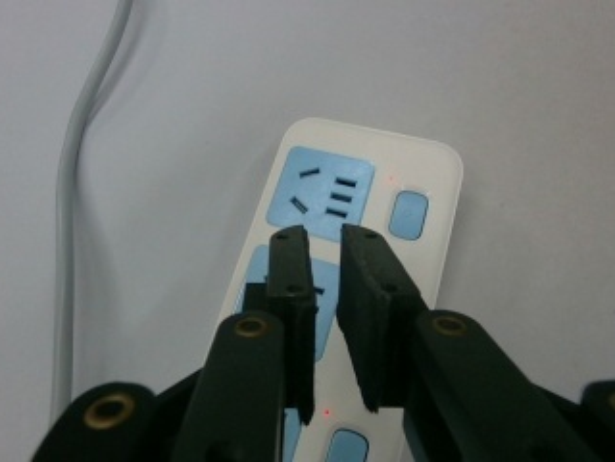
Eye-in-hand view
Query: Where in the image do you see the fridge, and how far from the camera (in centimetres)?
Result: I don't see any fridge in this image.
